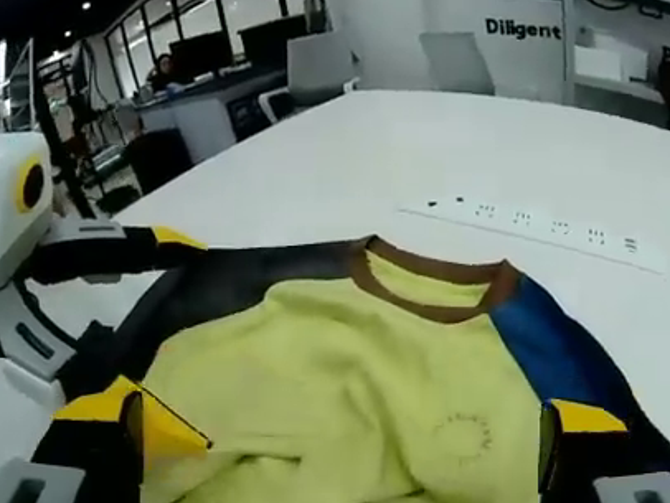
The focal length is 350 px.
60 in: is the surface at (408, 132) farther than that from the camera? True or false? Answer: false
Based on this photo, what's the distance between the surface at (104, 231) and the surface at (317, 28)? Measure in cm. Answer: It comes to 245.9 cm.
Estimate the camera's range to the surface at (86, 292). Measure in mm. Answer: 350 mm.
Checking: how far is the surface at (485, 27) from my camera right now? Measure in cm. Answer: It's 185.8 cm away.
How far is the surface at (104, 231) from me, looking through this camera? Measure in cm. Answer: Roughly 18.7 cm.
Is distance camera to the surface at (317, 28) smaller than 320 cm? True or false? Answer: true
